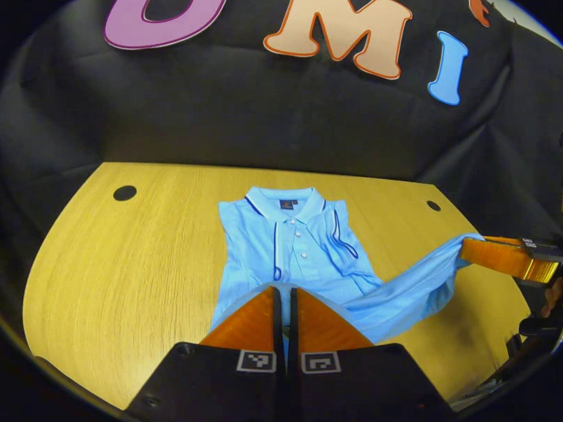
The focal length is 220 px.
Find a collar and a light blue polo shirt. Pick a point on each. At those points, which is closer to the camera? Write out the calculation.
Collar: at (260, 196), depth ≈ 45.3 cm
Light blue polo shirt: at (294, 247), depth ≈ 35.8 cm
Compare the depths: 35.8 < 45.3
Answer: light blue polo shirt
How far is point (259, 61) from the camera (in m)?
0.346
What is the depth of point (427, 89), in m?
0.428
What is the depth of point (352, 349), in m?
0.065
